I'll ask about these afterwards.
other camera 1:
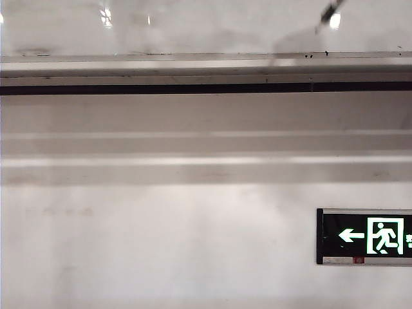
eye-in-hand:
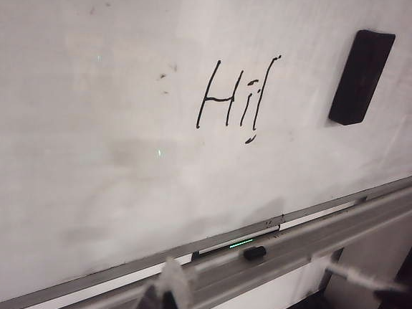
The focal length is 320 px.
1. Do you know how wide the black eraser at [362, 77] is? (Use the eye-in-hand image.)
~54 mm
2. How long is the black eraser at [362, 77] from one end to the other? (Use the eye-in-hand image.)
~127 mm
